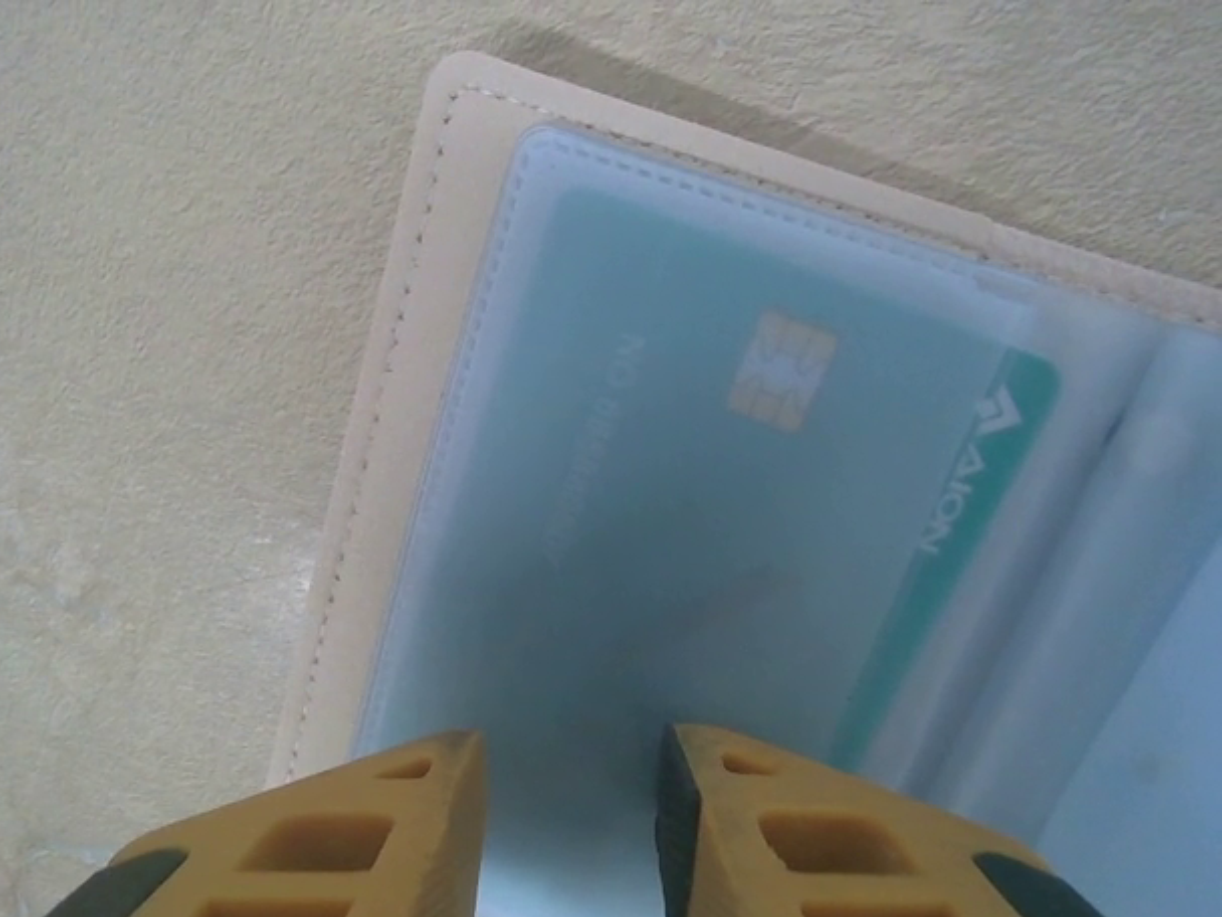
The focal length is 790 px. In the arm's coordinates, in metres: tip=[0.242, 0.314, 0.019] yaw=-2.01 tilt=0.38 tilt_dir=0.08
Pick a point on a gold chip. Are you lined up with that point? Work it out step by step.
Gold chip: pixel (786, 375)
Spot straight below the gripper: (587, 746)
Error right in the picture ≈ 0.023 m
Error up in the picture ≈ 0.046 m
Picture right, in the arm's axes = (cos(yaw), sin(yaw)) = (cos(-2.01), sin(-2.01)) = (-0.425, -0.905)
Picture up, in the arm's axes = (-sin(yaw), cos(yaw)) = (0.905, -0.425)
Move = error right * picture right + error up * picture up = 0.023 * (-0.425, -0.905) + 0.046 * (0.905, -0.425) = (0.032, -0.040) m
Target = tip + move = (0.242, 0.314) + (0.032, -0.040) = (0.274, 0.274) m
Distance to move = sqrt(0.032^2 + (-0.040)^2) = 0.051 m
Lined up (within 0.02 m)? 0.051 >= 0.02, so no
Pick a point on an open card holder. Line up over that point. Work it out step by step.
Open card holder: pixel (368, 501)
Spot straight below the gripper: (587, 746)
Error right in the picture ≈ -0.029 m
Error up in the picture ≈ 0.029 m
Picture right, in the arm's axes = (cos(yaw), sin(yaw)) = (cos(-2.01), sin(-2.01)) = (-0.425, -0.905)
Picture up, in the arm's axes = (-sin(yaw), cos(yaw)) = (0.905, -0.425)
Move = error right * picture right + error up * picture up = -0.029 * (-0.425, -0.905) + 0.029 * (0.905, -0.425) = (0.039, 0.014) m
Target = tip + move = (0.242, 0.314) + (0.039, 0.014) = (0.281, 0.328) m
Distance to move = sqrt(0.039^2 + 0.014^2) = 0.041 m
Already lined up (within 0.02 m)? 0.041 >= 0.02, so no
